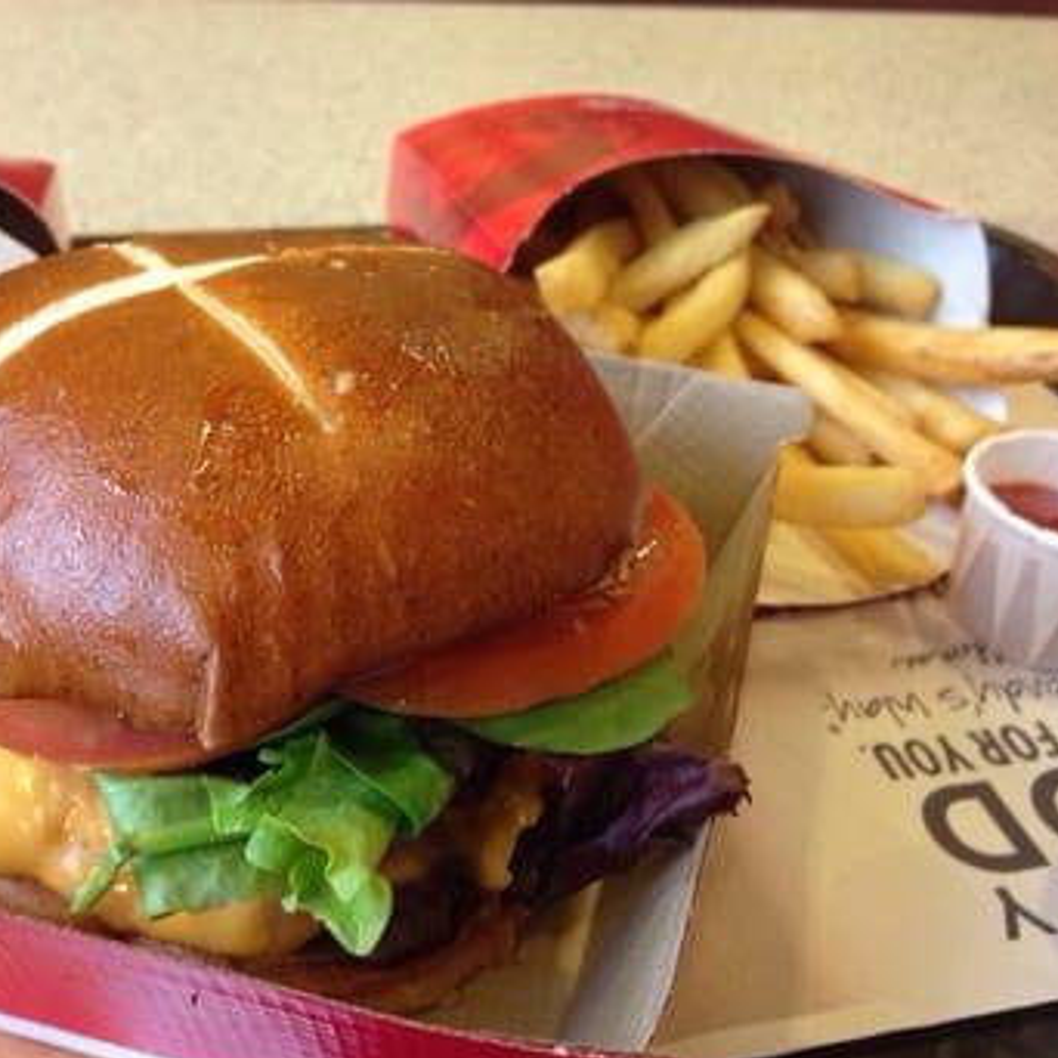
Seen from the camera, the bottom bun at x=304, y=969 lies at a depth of 0.310 m.
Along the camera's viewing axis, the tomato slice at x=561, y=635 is 0.310 m out.
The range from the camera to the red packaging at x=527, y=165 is 0.433 m.
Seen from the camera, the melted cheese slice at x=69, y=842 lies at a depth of 0.310 m.
